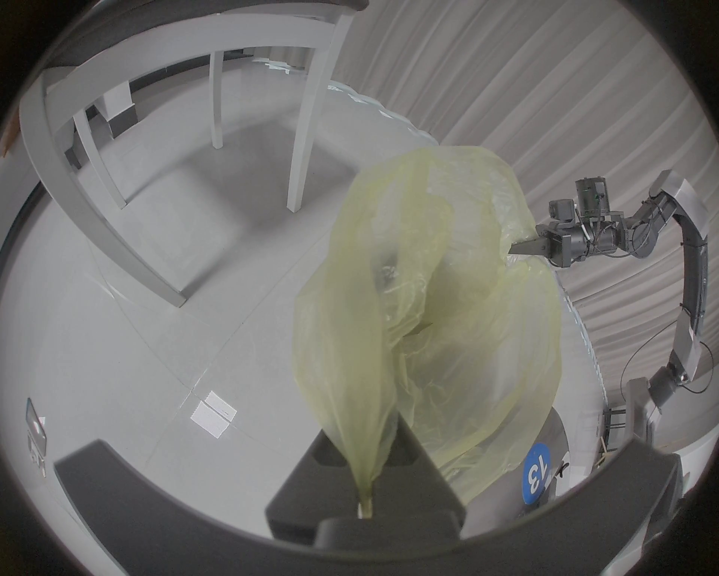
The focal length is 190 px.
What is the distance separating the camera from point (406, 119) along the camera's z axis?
0.961 metres

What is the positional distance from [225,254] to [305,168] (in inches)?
9.66

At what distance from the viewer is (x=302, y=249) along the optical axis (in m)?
0.431

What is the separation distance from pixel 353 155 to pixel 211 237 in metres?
0.568

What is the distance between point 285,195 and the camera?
0.465 meters

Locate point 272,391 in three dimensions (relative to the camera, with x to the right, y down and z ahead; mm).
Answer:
(-159, 184, 310)

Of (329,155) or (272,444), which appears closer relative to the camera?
(272,444)

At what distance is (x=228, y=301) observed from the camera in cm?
33.4

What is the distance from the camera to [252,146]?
487 mm

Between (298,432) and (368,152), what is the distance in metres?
0.907

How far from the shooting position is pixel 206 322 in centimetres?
30.4

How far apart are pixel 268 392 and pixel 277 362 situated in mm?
58

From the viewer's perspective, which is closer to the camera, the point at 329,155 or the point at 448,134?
the point at 329,155

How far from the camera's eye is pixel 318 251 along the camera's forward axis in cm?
44.5

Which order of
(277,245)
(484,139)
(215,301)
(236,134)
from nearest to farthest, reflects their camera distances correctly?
1. (215,301)
2. (277,245)
3. (236,134)
4. (484,139)

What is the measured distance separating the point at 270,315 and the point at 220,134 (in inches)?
22.43

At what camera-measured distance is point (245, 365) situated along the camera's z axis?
30.9cm

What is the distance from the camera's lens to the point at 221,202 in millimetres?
391

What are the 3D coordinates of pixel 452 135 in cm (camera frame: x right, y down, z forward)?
(54.2, -89.5, 87.8)

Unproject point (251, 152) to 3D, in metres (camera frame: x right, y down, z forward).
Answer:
(-0.338, -0.426, 0.475)

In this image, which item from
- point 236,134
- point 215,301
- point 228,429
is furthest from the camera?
point 236,134

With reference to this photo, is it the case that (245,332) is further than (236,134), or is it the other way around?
(236,134)

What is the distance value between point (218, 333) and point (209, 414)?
0.150 m
